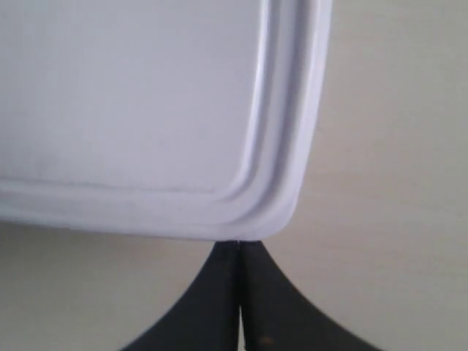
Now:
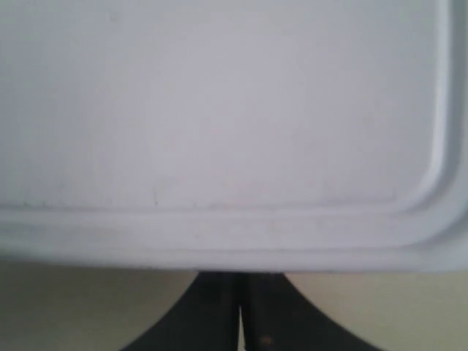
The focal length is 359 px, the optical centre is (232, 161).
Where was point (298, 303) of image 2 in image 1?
on the gripper
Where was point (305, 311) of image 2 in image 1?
on the gripper
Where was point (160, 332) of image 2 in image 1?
on the gripper
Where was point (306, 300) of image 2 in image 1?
on the gripper
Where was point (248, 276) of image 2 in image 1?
on the gripper
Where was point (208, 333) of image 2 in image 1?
on the gripper
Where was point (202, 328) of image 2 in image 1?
on the gripper
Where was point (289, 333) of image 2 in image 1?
on the gripper
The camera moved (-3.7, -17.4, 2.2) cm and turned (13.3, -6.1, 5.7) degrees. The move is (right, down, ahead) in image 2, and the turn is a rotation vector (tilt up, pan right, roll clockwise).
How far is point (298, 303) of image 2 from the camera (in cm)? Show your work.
Same point in image 1: it moves with the camera, so can't triangulate
Estimated depth ~ 7.6 cm
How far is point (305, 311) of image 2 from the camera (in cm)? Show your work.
Same point in image 1: it moves with the camera, so can't triangulate
Estimated depth ~ 7.3 cm
